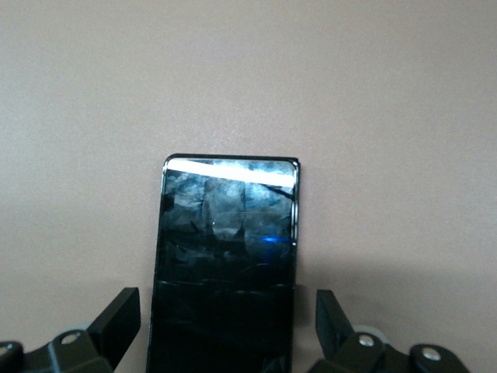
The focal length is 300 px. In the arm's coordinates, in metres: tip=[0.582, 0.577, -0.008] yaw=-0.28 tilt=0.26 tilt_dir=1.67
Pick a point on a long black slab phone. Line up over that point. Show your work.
Long black slab phone: pixel (225, 256)
Going straight down, the gripper lands at: (230, 297)
Offset right in the image ≈ 0.000 m
Offset up in the image ≈ 0.023 m
Image right, in the arm's axes = (cos(yaw), sin(yaw)) = (cos(-0.28), sin(-0.28)) = (0.961, -0.276)
Image up, in the arm's axes = (-sin(yaw), cos(yaw)) = (0.276, 0.961)
Move = offset right × image right + offset up × image up = 0.000 × (0.961, -0.276) + 0.023 × (0.276, 0.961) = (0.006, 0.022) m
New position = tip + move = (0.582, 0.577) + (0.006, 0.022) = (0.588, 0.599) m
Length of the move = √(0.006² + 0.022²) = 0.023 m
Lined up before the move (within 0.02 m)? 0.023 ≥ 0.02, so no
